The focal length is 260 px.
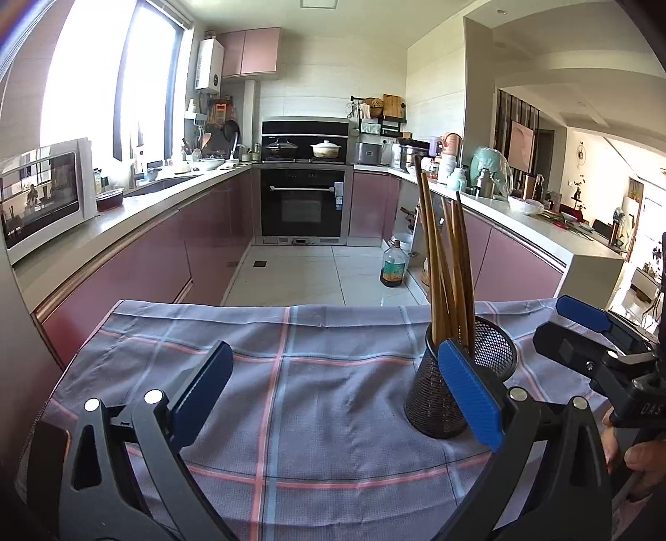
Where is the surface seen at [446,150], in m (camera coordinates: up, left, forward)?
(0.843, -0.789, 1.555)

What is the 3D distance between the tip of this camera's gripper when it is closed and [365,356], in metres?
0.186

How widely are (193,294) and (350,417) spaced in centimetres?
101.0

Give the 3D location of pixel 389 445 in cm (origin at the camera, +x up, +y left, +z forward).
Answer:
(-16.4, -5.0, 19.3)

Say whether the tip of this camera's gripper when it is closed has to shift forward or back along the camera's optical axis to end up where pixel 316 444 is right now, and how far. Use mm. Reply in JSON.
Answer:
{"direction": "forward", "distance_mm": 61}

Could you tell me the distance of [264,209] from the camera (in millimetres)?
2254

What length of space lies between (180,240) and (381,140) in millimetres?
2367

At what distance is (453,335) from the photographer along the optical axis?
0.689 ft

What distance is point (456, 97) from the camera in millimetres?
1431

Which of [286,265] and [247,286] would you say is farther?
[286,265]

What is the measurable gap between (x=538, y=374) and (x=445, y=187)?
1334 millimetres

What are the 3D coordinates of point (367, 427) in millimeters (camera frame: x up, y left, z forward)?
(-152, -31, 211)

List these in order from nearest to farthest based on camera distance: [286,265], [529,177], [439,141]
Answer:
[529,177] < [439,141] < [286,265]

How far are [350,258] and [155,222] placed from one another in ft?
5.765

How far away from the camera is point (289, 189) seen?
215.7 centimetres

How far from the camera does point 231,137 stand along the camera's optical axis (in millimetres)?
2223

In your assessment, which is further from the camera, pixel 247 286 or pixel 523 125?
pixel 523 125

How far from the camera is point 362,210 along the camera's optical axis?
92.81 inches

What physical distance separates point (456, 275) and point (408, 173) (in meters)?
1.810

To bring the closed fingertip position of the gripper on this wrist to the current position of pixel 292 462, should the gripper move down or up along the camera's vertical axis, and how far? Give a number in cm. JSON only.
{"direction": "down", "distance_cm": 13.2}

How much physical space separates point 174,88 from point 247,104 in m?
0.882

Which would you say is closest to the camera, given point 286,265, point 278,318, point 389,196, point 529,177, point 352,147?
point 278,318

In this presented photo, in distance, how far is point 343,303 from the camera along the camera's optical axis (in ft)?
5.462

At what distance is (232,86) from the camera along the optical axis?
2.049m

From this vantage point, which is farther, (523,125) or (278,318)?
(523,125)

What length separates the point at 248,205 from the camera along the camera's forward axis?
208.6cm

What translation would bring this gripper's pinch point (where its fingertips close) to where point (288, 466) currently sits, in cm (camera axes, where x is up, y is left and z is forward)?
(-13.4, 3.9, 3.8)
